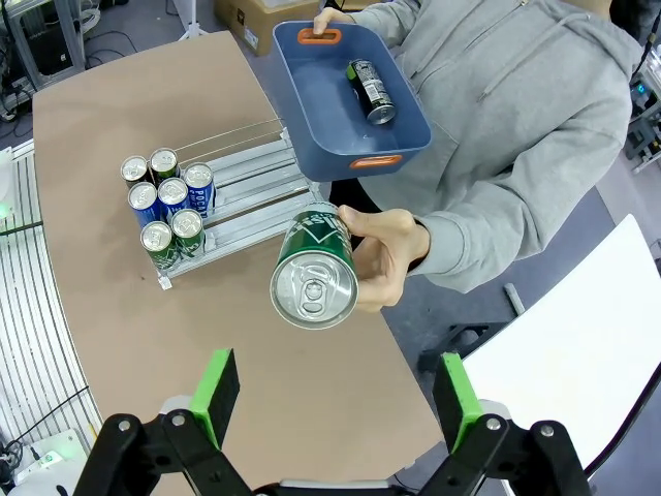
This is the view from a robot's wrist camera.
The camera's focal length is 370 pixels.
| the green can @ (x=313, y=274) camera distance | 10.4 inches |
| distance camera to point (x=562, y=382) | 32.6 inches |
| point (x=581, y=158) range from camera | 17.9 inches |
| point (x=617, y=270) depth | 40.6 inches |
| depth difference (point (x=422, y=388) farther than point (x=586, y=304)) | 28.4 inches |
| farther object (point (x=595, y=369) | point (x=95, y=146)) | point (x=595, y=369) |
